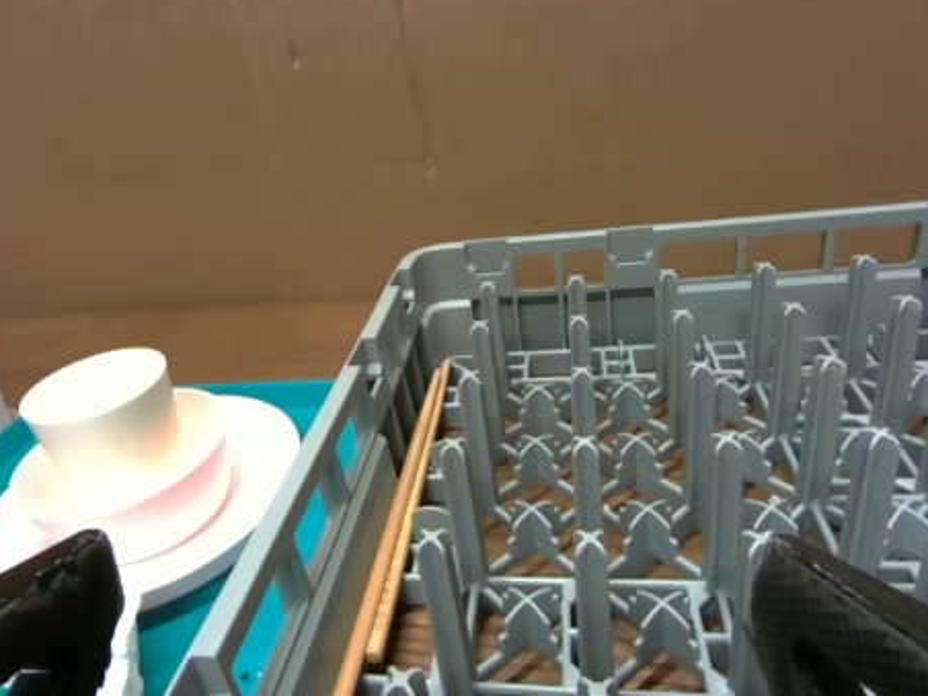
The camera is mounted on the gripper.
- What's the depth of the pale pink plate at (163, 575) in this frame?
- About 330 millimetres
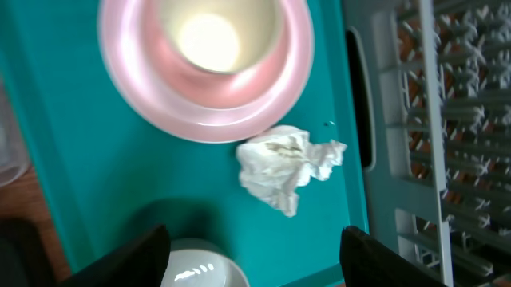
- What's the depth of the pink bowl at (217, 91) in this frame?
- About 240 millimetres
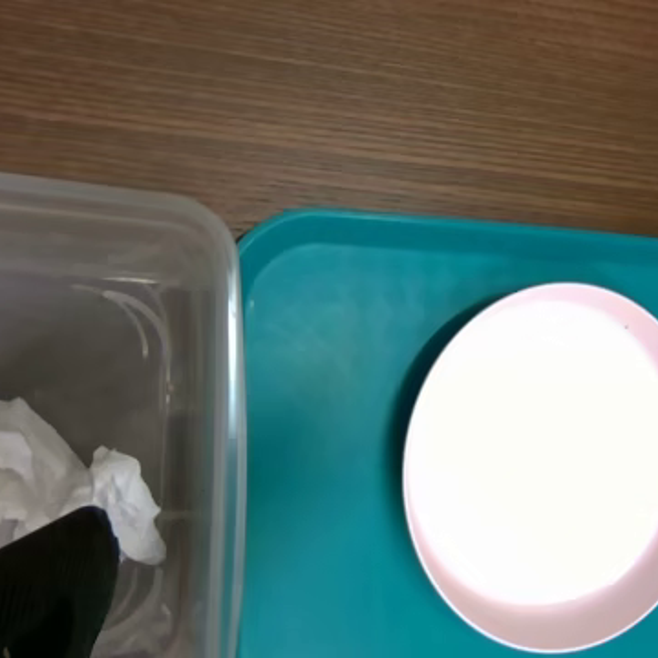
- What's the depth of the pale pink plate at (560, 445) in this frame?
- About 325 millimetres
